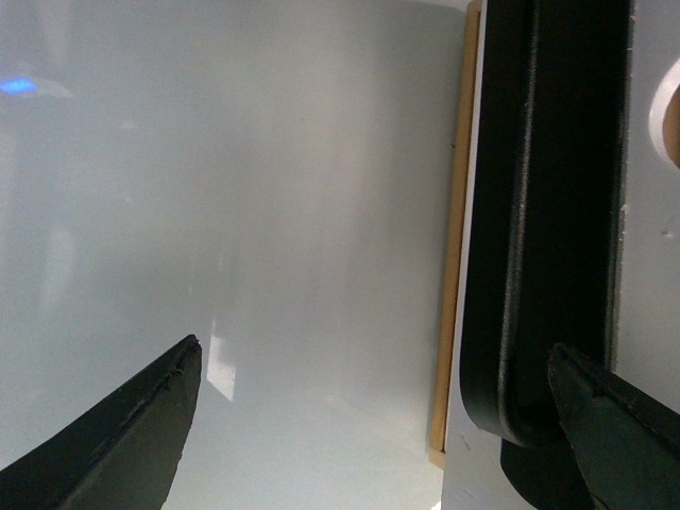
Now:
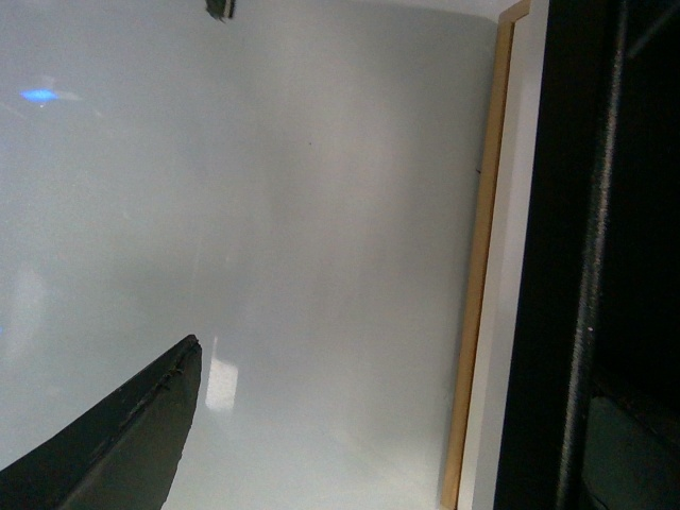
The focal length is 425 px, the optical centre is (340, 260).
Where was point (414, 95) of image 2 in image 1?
[393, 77]
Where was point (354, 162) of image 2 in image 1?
[341, 136]
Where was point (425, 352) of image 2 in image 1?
[410, 310]
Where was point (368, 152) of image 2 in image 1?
[353, 128]
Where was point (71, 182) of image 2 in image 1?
[93, 151]
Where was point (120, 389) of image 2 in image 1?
on the gripper
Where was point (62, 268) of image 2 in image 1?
[86, 227]
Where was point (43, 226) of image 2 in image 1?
[69, 190]
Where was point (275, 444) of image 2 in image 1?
[278, 391]
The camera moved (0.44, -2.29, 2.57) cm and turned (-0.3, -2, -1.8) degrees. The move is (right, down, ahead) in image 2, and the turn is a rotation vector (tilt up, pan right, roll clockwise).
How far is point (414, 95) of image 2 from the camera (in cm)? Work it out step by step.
In image 1: (393, 77)
Lens distortion: small
Corrected for the turn = (393, 77) rotated by (0.3, 2, 1.8) degrees = (414, 75)
Parallax in y = 75 - 95 = -20 px
Pixels from centre = 75 - 260 = -185 px
Depth = (focal length * move down - pixels from centre * move ahead) / parallax = (425 * (-2.29) - (-185) * 2.57) / (-20) = (-973.25 - (-475.45)) / (-20) = -497.8 / (-20) = 24.9 cm
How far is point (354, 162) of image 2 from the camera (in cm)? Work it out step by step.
In image 1: (341, 136)
Lens distortion: small
Corrected for the turn = (341, 136) rotated by (0.3, 2, 1.8) degrees = (360, 134)
Parallax in y = 134 - 162 = -28 px
Pixels from centre = 134 - 260 = -126 px
Depth = (focal length * move down - pixels from centre * move ahead) / parallax = (425 * (-2.29) - (-126) * 2.57) / (-28) = (-973.25 - (-323.82)) / (-28) = -649.43 / (-28) = 23.2 cm
